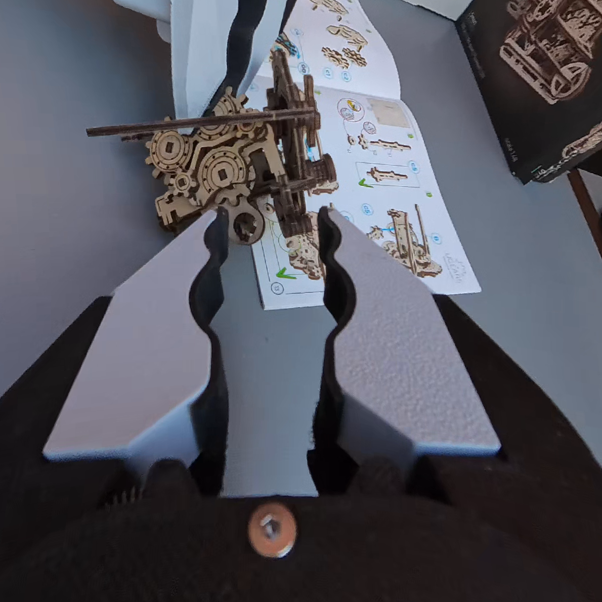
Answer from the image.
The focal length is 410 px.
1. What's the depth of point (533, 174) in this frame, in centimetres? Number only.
30.3
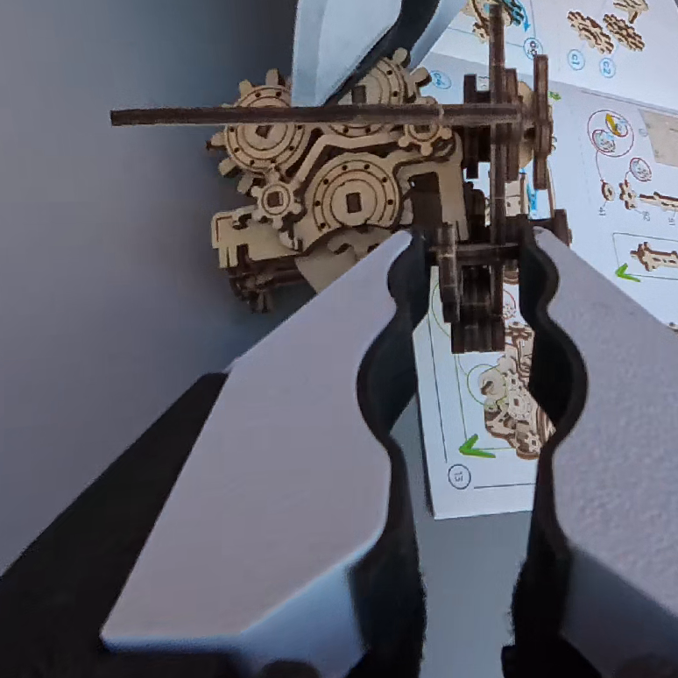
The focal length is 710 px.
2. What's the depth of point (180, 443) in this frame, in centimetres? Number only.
9.0
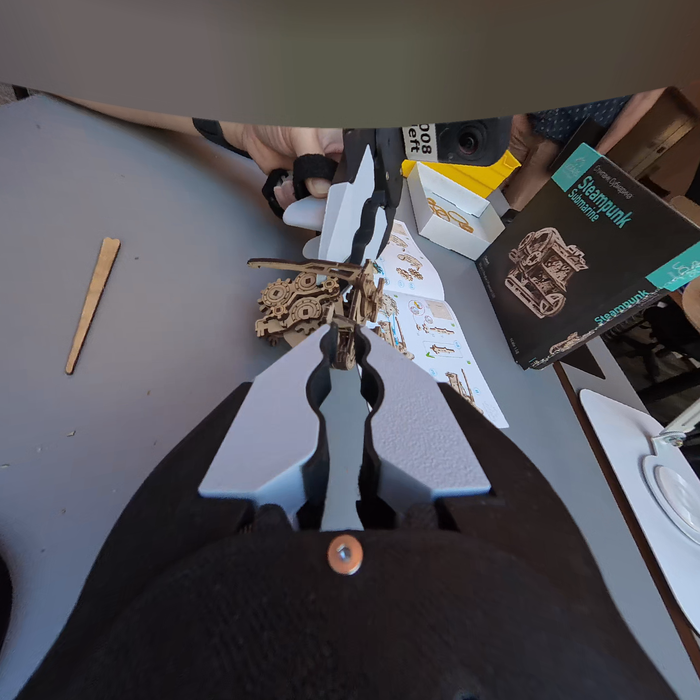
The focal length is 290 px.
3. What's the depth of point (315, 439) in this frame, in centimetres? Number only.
7.6
